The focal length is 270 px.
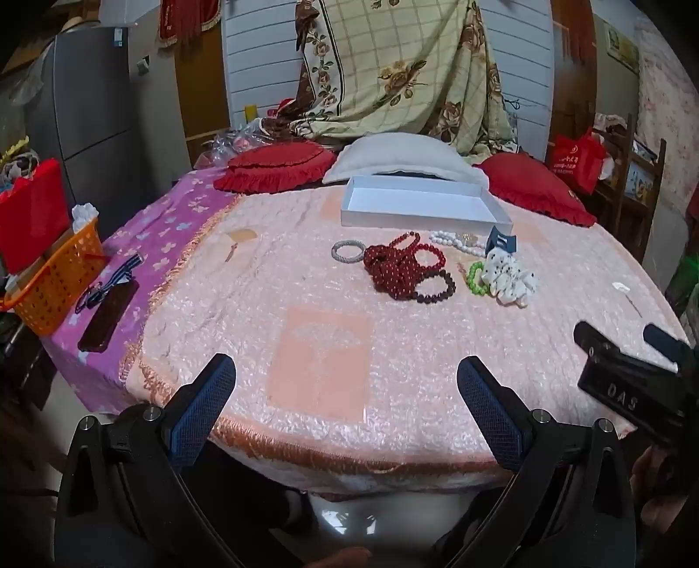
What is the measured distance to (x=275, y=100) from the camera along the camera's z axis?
1.130 metres

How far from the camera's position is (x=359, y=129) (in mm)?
974

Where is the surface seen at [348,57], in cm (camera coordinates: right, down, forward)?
(1.4, -101.9, 88.0)

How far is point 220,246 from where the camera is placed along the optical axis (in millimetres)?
462

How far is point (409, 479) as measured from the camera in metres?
0.198

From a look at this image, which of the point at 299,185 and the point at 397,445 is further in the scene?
the point at 299,185

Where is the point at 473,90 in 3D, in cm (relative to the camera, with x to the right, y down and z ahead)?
(56.8, -86.7, 86.0)

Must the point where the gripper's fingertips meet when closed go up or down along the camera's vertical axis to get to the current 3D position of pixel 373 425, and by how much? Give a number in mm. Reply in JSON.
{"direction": "down", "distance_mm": 89}

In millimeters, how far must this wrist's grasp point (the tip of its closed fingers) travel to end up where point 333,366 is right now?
144

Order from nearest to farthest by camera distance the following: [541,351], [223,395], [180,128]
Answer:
1. [223,395]
2. [541,351]
3. [180,128]

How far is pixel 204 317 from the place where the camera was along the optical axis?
322 millimetres

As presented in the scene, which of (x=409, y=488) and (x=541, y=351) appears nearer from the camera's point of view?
(x=409, y=488)

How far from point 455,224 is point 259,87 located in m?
1.294

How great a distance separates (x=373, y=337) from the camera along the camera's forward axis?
295 millimetres

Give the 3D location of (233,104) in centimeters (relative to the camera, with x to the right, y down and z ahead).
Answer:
(-61.2, -99.3, 113.6)

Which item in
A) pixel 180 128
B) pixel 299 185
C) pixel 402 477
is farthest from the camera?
pixel 180 128

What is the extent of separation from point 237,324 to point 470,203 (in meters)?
0.561

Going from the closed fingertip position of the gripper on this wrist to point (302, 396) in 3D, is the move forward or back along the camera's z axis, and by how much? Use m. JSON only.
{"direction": "forward", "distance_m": 0.109}

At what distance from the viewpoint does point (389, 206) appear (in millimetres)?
551

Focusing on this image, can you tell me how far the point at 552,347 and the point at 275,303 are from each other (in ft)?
1.193

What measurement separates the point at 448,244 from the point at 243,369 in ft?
1.217

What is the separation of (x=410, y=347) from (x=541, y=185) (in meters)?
0.645

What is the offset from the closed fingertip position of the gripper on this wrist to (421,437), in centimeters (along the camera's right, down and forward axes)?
(6.7, 9.9, 7.4)

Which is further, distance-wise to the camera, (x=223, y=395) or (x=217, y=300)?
(x=217, y=300)

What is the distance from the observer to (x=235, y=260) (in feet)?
1.384

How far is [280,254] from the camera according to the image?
1.399 ft

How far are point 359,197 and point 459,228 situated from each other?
0.242 m
